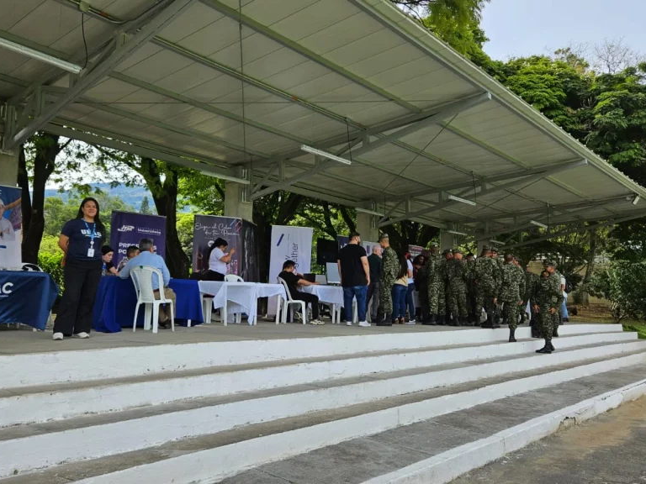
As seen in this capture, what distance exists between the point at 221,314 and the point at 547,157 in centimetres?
779

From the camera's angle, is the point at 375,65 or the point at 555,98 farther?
the point at 555,98

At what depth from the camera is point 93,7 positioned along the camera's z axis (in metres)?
6.48

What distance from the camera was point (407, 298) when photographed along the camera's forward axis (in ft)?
36.3

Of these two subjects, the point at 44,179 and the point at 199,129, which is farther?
the point at 44,179

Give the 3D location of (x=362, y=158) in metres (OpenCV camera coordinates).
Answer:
(0.88, -1.85, 12.37)

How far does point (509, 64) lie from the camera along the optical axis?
57.0 ft

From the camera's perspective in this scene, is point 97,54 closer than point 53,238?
Yes

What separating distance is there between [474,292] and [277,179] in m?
5.39

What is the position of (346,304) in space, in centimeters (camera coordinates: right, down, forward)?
(39, 106, 946)

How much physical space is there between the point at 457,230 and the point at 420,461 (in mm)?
17171

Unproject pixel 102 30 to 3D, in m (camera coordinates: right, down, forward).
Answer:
(-2.84, -2.72, 7.06)

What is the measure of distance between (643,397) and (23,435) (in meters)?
8.87

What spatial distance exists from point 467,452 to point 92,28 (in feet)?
21.3

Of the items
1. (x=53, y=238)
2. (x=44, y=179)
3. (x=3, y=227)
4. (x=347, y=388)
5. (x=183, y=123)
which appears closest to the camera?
(x=347, y=388)

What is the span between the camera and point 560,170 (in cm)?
1235

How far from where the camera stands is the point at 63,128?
9.68 meters

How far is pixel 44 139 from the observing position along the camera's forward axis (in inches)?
474

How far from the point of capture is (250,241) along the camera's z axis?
1277cm

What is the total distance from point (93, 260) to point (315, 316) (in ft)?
17.6

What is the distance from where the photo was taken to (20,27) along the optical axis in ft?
22.5

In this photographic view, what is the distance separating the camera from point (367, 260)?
913cm

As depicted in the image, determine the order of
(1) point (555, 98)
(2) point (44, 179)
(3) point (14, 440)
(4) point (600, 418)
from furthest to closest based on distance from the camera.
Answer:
(1) point (555, 98), (2) point (44, 179), (4) point (600, 418), (3) point (14, 440)
